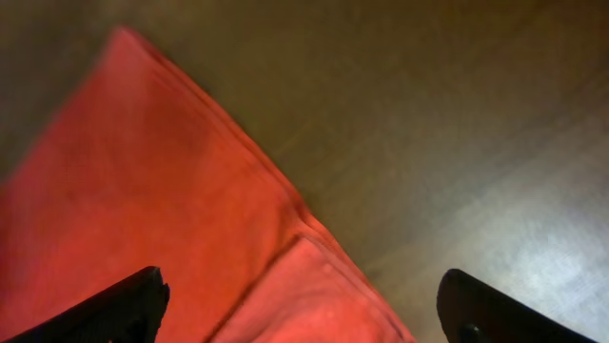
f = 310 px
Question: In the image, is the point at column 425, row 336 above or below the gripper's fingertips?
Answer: Below

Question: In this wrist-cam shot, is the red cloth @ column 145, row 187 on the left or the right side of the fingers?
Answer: Left

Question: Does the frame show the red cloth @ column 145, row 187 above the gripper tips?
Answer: Yes

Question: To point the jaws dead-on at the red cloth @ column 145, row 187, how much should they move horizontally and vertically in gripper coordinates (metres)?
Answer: Left: 0.146 metres, down: 0.061 metres

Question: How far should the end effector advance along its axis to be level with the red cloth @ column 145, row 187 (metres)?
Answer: 0.180 metres

